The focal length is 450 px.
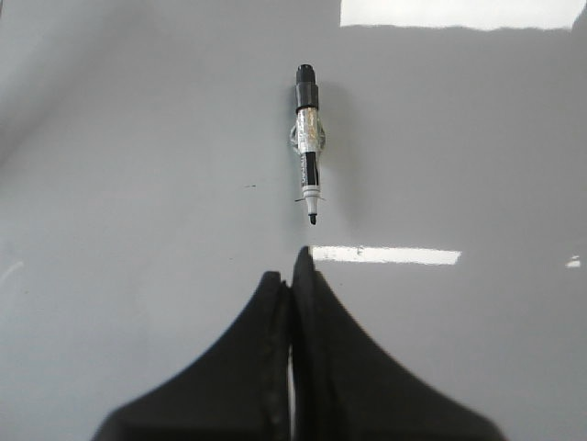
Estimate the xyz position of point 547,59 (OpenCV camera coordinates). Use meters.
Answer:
(0.229, -0.128, 0.412)

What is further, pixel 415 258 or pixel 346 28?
pixel 346 28

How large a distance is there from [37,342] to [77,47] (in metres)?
0.252

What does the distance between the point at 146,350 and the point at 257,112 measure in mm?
215

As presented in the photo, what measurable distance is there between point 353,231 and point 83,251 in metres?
0.221

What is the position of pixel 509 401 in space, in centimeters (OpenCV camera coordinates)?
(16.7, 15.6, 35.1)

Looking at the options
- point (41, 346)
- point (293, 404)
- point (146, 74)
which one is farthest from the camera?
point (146, 74)

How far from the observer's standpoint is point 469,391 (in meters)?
0.352

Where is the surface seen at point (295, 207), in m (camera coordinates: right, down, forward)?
(0.001, 0.006, 0.380)

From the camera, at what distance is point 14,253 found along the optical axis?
36.6 centimetres

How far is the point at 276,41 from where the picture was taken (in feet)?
1.348

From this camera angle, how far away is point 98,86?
1.306 feet

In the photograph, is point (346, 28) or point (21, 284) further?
point (346, 28)

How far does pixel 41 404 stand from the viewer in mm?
343

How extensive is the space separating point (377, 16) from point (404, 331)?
11.03 inches

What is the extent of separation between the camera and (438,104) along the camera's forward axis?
40.1 centimetres

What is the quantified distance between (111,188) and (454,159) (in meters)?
0.293

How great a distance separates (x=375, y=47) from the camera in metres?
0.411

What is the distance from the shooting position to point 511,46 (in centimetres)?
41.4

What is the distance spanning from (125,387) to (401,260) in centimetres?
23.8

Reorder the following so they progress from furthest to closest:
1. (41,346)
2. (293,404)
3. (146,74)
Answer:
1. (146,74)
2. (41,346)
3. (293,404)

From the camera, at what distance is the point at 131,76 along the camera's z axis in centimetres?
40.1

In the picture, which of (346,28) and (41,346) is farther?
(346,28)
